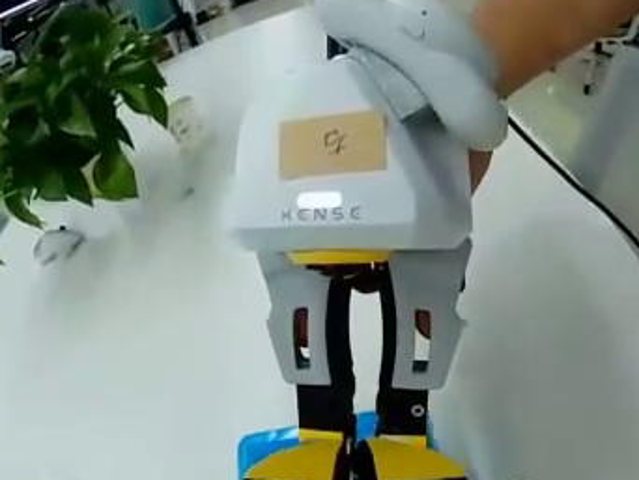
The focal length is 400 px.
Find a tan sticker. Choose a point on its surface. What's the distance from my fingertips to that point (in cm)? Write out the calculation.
Where the fingertips would meet: at (363, 446), depth ≈ 11.6 cm
Tan sticker: at (346, 142), depth ≈ 8.8 cm
Forward = object depth - fingertip depth = 8.8 - 11.6 = -2.8 cm
Right of the fingertips ≈ -0.5 cm
Down from the fingertips ≈ -8.6 cm
Straight-line distance = sqrt(forward^2 + right^2 + down^2) = sqrt((-2.8)^2 + (-0.5)^2 + (-8.6)^2) = 9.1 cm
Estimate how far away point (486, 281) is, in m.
0.330
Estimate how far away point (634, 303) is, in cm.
27.3
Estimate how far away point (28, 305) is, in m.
0.490
